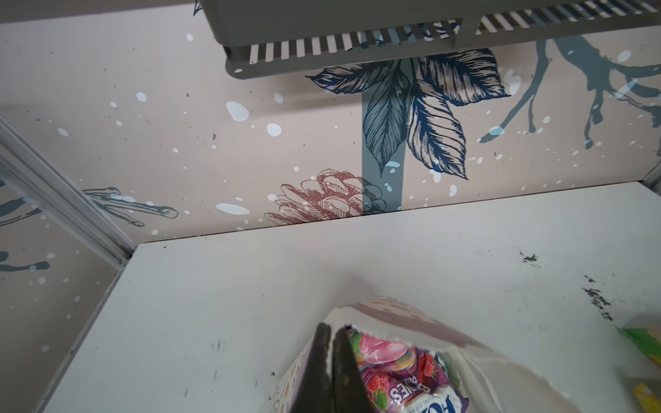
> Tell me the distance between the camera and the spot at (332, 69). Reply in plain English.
Somewhere near 34.5 cm.
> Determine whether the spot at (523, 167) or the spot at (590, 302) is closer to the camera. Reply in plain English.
The nearer one is the spot at (590, 302).
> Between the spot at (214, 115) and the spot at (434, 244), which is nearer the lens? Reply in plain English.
The spot at (214, 115), it seems.
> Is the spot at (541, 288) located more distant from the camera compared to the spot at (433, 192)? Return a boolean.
False
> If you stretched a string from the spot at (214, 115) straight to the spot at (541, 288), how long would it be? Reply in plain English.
Just about 58.8 cm.
